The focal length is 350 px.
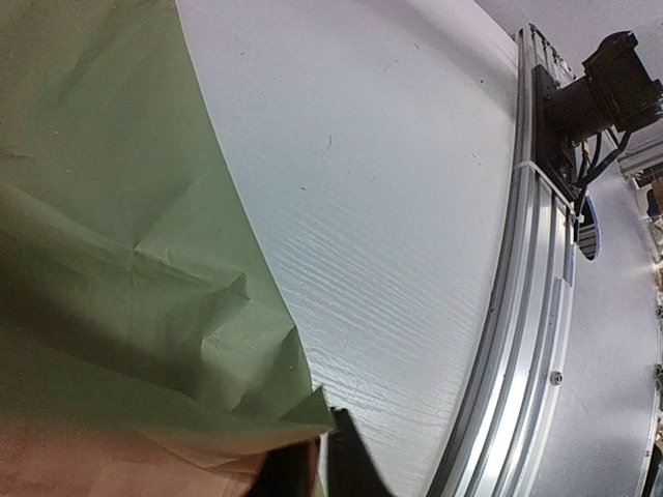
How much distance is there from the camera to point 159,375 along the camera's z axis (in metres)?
0.12

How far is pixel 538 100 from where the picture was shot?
0.32m

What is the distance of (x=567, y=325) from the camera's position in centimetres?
23.9

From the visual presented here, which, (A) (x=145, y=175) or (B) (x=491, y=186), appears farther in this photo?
(B) (x=491, y=186)

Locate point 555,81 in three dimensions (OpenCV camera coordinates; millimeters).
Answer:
(298, -206, 351)

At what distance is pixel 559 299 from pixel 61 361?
32.6cm

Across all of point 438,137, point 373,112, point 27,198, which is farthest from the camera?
point 438,137

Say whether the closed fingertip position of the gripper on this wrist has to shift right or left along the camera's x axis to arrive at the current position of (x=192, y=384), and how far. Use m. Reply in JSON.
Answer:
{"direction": "left", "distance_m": 0.052}

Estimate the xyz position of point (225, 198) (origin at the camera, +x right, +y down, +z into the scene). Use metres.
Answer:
(-0.044, -0.020, 0.155)

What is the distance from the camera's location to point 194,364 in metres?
0.13

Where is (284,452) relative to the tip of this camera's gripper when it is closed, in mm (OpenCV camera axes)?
(-9, -5, -25)

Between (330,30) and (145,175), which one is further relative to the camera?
(330,30)

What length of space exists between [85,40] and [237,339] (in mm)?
172

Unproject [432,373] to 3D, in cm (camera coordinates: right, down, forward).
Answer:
(6.3, 7.5, 18.6)

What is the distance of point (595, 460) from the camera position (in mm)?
238

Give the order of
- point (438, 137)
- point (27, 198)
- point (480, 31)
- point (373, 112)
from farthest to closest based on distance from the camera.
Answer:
point (480, 31) → point (438, 137) → point (373, 112) → point (27, 198)

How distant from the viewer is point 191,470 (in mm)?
114

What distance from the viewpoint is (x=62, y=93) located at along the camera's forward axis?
12.5 cm

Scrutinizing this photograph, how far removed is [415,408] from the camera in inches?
6.91

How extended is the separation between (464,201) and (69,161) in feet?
0.78

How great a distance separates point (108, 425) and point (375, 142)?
202 mm

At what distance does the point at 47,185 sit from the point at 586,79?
0.44 metres

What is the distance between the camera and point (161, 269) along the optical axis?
0.432ft

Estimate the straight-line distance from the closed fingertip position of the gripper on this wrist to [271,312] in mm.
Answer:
65

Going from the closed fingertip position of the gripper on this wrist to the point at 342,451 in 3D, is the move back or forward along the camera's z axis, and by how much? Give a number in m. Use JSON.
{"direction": "back", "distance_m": 0.025}

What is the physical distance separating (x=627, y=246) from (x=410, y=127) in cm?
42.7

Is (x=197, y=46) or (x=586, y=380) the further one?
(x=586, y=380)
